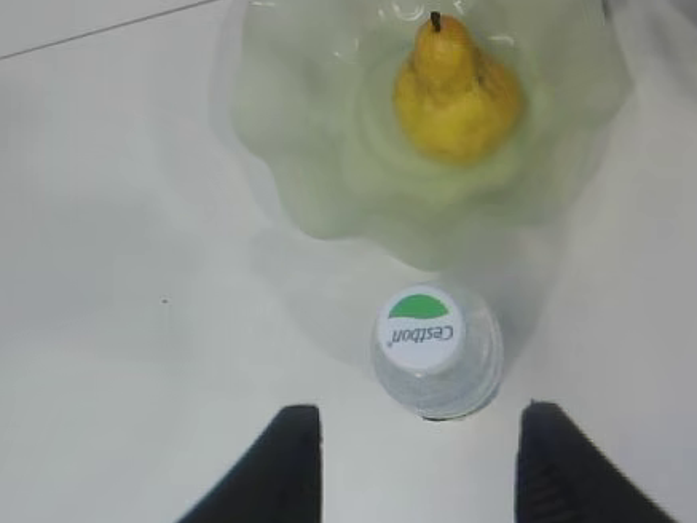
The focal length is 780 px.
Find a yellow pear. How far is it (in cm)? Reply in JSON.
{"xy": [456, 96], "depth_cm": 41.5}
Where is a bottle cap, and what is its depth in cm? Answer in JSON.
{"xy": [421, 324], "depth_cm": 27.8}
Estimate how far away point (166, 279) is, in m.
0.482
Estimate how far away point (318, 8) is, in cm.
47.3
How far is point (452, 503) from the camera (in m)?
0.433
